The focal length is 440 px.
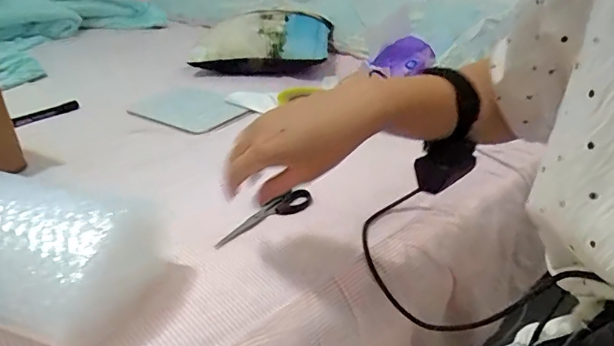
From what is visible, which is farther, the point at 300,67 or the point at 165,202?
the point at 300,67

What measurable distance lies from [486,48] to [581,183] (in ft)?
2.64

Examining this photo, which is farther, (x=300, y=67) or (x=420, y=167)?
(x=300, y=67)

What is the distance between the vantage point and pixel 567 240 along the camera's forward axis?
0.26 m

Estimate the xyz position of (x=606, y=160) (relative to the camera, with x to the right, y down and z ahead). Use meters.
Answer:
(0.149, -0.006, 0.221)

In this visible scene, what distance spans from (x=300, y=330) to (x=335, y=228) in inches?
5.15

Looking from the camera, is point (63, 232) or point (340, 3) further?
point (340, 3)

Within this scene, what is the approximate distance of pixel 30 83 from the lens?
931 mm

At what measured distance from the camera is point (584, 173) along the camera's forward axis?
232mm

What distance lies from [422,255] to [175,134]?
1.450 ft

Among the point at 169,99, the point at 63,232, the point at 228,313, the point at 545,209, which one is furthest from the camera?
the point at 169,99

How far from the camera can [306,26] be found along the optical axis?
39.22 inches

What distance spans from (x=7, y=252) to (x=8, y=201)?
47 millimetres

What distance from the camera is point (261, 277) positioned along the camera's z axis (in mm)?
415

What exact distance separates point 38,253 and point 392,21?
0.88m

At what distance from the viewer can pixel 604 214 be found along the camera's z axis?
0.731 feet

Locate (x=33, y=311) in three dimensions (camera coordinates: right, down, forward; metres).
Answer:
(-0.184, 0.093, 0.294)

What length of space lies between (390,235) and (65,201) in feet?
1.06

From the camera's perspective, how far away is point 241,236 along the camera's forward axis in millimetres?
461

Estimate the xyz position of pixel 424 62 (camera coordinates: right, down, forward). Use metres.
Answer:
(0.229, -0.215, 0.862)

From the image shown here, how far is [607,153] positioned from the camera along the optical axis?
221 mm

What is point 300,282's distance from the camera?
416 mm

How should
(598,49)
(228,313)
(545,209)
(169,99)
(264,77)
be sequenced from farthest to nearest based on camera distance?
(264,77)
(169,99)
(228,313)
(545,209)
(598,49)
